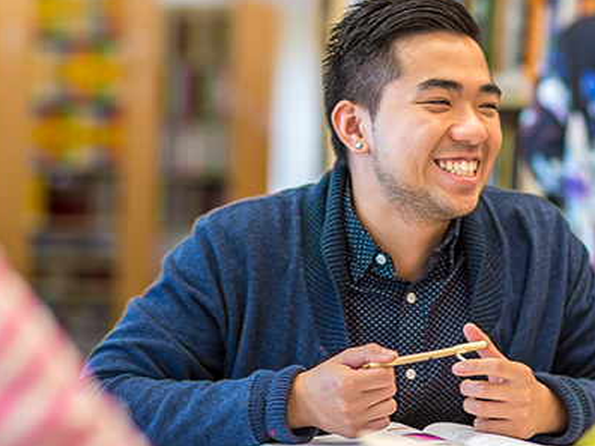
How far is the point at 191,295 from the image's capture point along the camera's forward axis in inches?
55.1

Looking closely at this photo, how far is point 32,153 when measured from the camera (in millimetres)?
4942

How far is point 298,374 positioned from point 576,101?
1225mm

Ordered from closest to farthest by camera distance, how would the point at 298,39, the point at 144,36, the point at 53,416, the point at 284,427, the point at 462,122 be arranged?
the point at 53,416, the point at 284,427, the point at 462,122, the point at 144,36, the point at 298,39

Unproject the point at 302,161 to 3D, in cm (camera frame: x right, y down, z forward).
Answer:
(5, -56, 887)

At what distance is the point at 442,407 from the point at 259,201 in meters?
0.41

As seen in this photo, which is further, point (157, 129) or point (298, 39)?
point (298, 39)

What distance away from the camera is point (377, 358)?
3.82ft

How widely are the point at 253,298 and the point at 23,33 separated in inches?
147

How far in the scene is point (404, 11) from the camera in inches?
58.7

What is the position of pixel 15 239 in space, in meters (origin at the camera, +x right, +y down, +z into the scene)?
(-1.41, 0.08, 4.91)

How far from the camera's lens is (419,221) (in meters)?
1.48

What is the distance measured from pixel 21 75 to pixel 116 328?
3.69m

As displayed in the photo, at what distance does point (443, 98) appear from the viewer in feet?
4.76

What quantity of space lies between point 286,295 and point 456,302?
25 cm

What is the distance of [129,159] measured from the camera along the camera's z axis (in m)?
4.97

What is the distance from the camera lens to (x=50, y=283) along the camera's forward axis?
5092 millimetres

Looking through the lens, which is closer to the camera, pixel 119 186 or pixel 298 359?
pixel 298 359

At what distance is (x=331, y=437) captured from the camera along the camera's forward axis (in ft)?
4.15

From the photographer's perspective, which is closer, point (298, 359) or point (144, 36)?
point (298, 359)

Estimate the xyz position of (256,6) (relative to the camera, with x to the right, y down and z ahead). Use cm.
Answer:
(-22, -117, 531)

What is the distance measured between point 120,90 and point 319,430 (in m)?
3.88

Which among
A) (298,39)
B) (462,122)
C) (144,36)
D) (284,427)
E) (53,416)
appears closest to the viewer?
(53,416)
